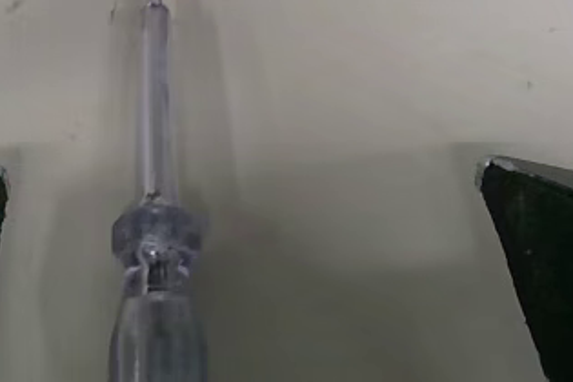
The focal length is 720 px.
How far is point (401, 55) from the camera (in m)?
0.115
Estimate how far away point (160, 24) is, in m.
0.116
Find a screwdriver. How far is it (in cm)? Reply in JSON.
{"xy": [148, 277], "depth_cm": 9.2}
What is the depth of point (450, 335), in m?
0.094
